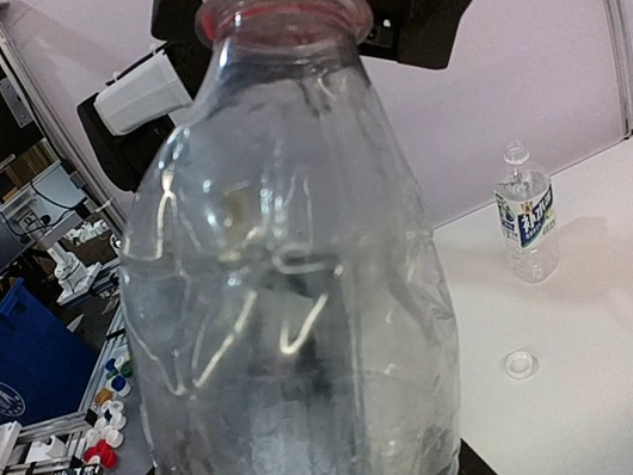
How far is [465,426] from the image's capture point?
0.393m

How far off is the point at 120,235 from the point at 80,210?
0.150m

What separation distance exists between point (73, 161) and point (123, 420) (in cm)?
47.2

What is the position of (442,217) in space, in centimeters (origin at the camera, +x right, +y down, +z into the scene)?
(24.0, -3.8, 75.3)

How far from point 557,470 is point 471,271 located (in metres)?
0.327

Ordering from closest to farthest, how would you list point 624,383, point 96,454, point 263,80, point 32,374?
point 263,80 → point 624,383 → point 96,454 → point 32,374

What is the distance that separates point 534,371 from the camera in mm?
402

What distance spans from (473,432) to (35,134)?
926 mm

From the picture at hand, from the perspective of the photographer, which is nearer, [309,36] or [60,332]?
[309,36]

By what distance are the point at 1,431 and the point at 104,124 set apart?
0.811 meters

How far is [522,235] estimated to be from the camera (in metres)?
0.461

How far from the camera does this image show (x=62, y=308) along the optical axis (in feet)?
4.018

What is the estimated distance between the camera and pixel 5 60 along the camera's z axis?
51.1 centimetres

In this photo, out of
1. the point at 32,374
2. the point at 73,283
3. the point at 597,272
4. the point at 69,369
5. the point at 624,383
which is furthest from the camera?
the point at 73,283

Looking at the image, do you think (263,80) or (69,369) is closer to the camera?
(263,80)

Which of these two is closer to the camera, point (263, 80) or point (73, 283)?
point (263, 80)

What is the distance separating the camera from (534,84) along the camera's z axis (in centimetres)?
62.8

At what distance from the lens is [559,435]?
1.081 feet

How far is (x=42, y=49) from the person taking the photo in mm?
537

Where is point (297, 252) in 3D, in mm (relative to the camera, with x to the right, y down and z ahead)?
(-3, 2, 57)

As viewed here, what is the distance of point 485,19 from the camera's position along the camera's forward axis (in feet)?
1.859

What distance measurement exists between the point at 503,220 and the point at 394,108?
271mm

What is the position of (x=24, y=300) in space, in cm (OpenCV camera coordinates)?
(-88.3, 18.8, 100.5)
